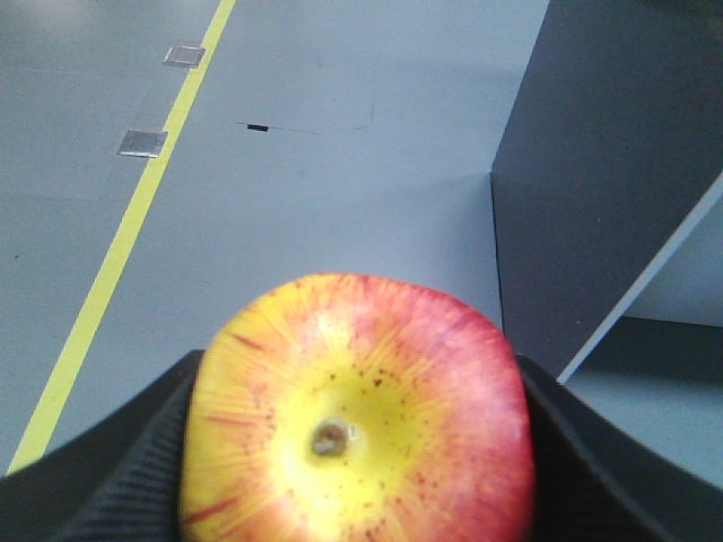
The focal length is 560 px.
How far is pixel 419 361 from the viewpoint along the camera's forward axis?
0.101m

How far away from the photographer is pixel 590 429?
0.305 ft

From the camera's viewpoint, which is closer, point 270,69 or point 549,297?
point 549,297

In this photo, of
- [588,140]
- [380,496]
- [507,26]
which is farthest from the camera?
[507,26]

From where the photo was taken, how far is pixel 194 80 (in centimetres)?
183.9

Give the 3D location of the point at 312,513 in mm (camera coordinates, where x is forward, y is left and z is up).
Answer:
(90, 8, -42)

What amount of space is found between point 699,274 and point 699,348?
0.223 meters

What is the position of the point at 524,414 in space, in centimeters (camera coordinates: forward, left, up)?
(10.1, -2.9, -2.9)

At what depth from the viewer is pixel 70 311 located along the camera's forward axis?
129.6cm

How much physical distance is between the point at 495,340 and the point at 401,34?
2143 millimetres

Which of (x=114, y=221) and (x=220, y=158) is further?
(x=220, y=158)

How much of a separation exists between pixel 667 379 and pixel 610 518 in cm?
140.5

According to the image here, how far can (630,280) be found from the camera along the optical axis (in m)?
0.767

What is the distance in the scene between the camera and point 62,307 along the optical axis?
1.299 metres

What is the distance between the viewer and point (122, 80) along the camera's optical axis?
1818 mm

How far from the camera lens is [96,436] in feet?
0.296

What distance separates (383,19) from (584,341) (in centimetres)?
162.9

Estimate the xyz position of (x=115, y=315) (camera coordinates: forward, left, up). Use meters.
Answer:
(1.296, 0.565, -0.141)

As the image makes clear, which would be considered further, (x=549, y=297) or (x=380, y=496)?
(x=549, y=297)

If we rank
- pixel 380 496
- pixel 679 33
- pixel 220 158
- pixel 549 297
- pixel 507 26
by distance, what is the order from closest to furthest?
pixel 380 496
pixel 679 33
pixel 549 297
pixel 220 158
pixel 507 26

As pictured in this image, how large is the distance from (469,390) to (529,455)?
0.60 inches

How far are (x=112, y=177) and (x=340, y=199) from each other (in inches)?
24.98

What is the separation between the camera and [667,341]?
1348 mm
